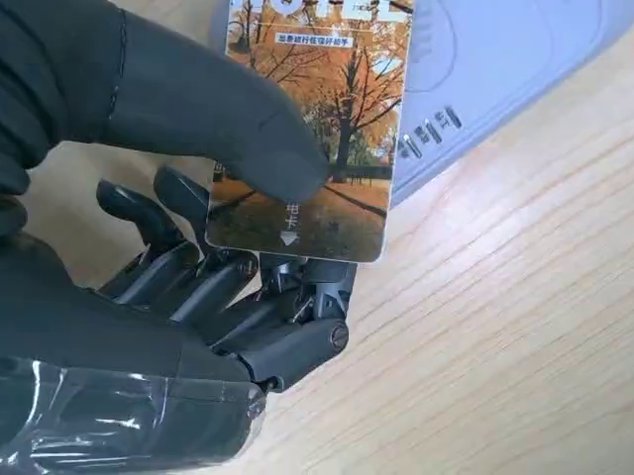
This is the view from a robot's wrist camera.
**Question:** Give the depth of point (609, 174) relative to the camera. Use mm.
**Answer:** 186mm

**Question:** Estimate the camera's range to point (430, 63). Use mm.
**Answer:** 144mm

**Question:** Find the real distance, not the image one, between point (430, 63) and point (385, 309). Use mm.
**Answer:** 109mm

**Question:** Depth to point (470, 252), please. Use mm.
**Answer:** 194mm

**Question:** How far off is point (460, 345) from point (427, 292) in mm?
**Answer:** 36mm

**Question:** what is distance of point (427, 292) to the camera
Use mm.
**Answer:** 200mm

**Question:** Report the point-to-point distance between point (498, 395) and point (609, 174). Use mm.
**Answer:** 122mm

**Question:** From this vantage point, how far off is point (385, 309) in mm?
**Answer:** 201mm

